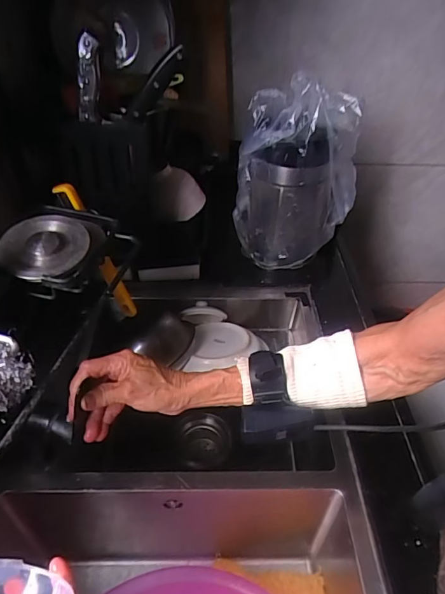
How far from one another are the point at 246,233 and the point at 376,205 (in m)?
0.61

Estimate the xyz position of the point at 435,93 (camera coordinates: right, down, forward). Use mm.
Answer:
(518, -495, 1063)

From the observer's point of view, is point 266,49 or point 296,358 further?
point 266,49

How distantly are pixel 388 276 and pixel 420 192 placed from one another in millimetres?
302

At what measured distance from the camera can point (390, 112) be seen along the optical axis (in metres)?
1.08

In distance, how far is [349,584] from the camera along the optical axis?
2.076 ft

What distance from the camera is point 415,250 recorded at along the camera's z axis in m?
1.36

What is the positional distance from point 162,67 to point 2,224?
331mm

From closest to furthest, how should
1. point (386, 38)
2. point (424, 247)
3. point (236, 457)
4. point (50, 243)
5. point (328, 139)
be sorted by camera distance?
point (50, 243), point (328, 139), point (236, 457), point (386, 38), point (424, 247)

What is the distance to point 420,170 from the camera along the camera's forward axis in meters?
1.21

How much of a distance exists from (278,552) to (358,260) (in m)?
0.98

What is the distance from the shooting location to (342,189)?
2.586 ft

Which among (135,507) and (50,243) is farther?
(135,507)

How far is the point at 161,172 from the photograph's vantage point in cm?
75.2

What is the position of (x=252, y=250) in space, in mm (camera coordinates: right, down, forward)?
(57, -88, 827)

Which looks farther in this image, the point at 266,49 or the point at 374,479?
the point at 266,49

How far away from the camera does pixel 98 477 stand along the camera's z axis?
0.53 m

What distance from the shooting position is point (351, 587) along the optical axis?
0.63 m

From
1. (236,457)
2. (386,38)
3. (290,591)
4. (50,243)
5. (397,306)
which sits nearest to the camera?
(50,243)

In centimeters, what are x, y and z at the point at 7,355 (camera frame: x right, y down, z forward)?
(-15.4, 4.2, 31.1)

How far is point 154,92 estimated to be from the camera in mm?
585

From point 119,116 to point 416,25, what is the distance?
2.549ft

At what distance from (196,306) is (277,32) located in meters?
0.70
